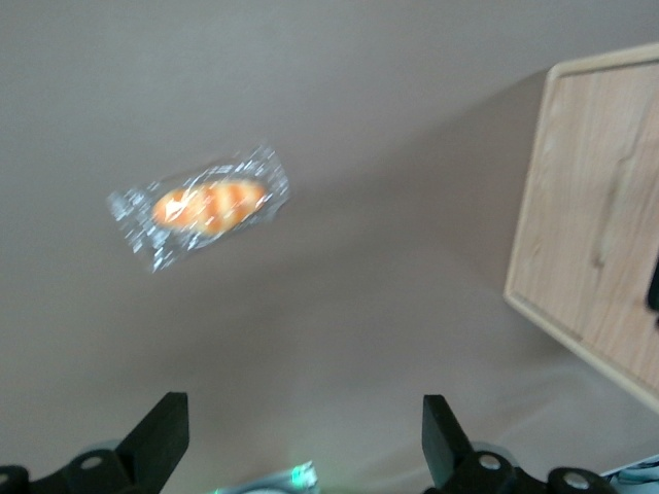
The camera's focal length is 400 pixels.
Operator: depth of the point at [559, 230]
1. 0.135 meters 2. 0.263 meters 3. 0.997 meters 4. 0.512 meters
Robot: 4
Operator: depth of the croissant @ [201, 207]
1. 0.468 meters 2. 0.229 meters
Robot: 1
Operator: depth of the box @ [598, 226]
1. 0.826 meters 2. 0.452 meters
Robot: 2
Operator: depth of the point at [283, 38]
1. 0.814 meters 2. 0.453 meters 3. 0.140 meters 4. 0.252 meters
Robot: 2
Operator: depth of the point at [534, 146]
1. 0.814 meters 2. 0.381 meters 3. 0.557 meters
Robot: 3
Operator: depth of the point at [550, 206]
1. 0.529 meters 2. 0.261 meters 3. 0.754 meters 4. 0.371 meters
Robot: 1
